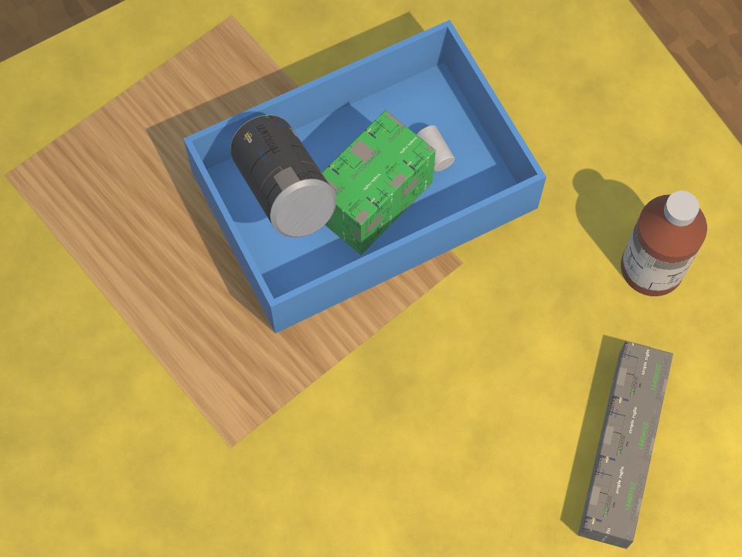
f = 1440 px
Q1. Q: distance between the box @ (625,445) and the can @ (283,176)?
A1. The segment joining the box @ (625,445) and the can @ (283,176) has a length of 1.3 ft.

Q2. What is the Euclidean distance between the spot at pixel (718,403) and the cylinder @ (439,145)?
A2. The segment joining the spot at pixel (718,403) and the cylinder @ (439,145) has a length of 1.2 ft.

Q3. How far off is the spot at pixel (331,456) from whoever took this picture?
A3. Measured from the camera, the spot at pixel (331,456) is 4.6 ft away.

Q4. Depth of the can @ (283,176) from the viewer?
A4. Relative to the camera, the can @ (283,176) sits at a depth of 4.4 ft.

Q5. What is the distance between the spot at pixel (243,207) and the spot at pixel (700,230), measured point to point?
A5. The Euclidean distance from the spot at pixel (243,207) to the spot at pixel (700,230) measures 1.5 ft.

